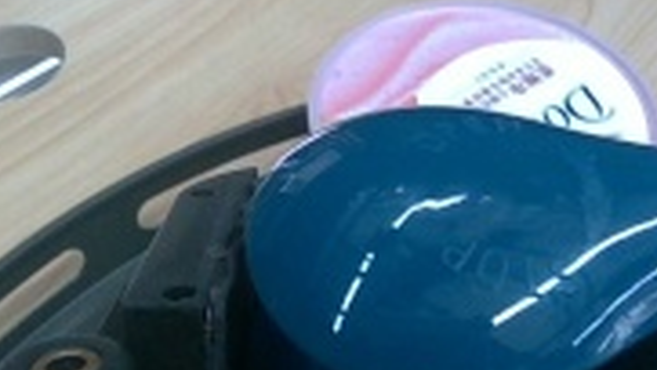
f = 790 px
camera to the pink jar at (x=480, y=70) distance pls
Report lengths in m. 0.228
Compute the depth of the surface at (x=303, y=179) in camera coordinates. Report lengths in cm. 8.7
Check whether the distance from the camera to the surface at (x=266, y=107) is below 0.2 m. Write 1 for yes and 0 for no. 0
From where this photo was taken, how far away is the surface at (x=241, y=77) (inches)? 13.2
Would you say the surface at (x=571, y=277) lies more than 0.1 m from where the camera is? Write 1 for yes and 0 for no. 0
